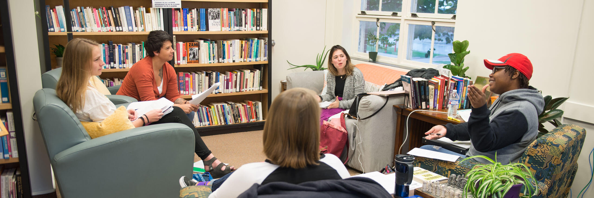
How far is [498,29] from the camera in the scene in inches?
116

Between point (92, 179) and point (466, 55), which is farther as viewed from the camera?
point (466, 55)

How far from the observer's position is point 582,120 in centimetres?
244

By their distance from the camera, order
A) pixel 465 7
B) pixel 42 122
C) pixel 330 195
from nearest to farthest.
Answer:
pixel 330 195 → pixel 42 122 → pixel 465 7

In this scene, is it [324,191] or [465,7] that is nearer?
[324,191]

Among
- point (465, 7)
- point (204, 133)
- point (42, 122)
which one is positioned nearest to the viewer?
point (42, 122)

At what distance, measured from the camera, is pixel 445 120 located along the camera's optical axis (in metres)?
2.57

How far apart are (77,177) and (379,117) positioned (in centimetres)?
207

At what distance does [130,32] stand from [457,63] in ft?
9.47

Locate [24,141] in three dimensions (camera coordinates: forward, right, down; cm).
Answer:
(227, -163, 25)

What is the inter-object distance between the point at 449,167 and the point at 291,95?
4.31ft

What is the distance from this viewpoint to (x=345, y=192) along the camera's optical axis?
1.08m

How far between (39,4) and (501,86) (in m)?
3.42

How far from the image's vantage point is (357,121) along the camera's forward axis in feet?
10.2

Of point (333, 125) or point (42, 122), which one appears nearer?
point (42, 122)

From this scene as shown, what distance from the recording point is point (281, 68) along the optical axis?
4500 mm

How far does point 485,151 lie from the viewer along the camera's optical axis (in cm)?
192

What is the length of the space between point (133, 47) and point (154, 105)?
4.38 feet

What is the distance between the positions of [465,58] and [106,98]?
2732mm

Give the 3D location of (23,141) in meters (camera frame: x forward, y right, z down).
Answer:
(2.26, -1.63, 0.25)

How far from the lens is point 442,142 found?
2.31m

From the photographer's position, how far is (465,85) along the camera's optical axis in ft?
9.34

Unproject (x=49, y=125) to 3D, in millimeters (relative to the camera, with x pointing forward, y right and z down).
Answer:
(1837, -1199, 129)
